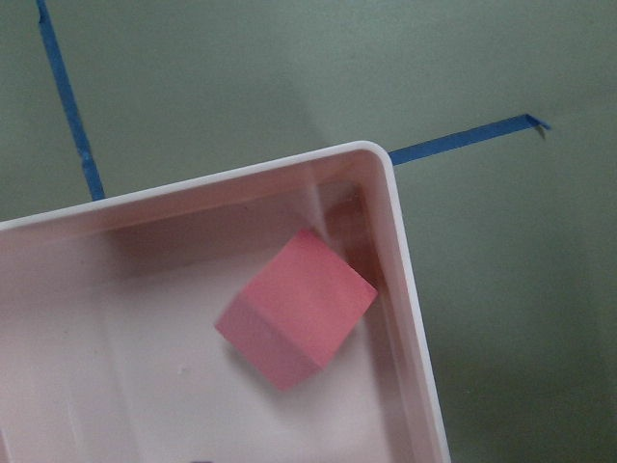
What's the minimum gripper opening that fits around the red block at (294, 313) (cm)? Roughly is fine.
8 centimeters
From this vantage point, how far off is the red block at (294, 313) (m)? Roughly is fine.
0.26 meters
